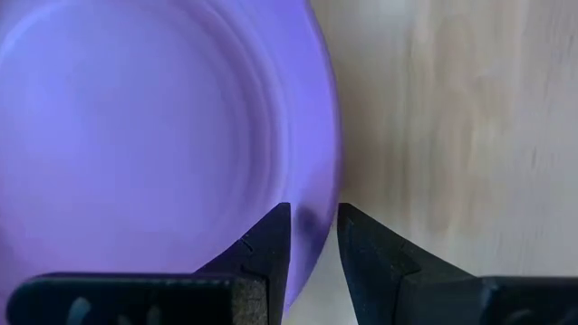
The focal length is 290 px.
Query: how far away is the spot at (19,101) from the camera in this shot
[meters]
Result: 0.126 meters
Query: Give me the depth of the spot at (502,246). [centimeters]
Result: 11.3 centimeters
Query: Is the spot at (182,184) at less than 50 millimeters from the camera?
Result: No
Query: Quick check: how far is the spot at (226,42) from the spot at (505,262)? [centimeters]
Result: 13.9 centimeters
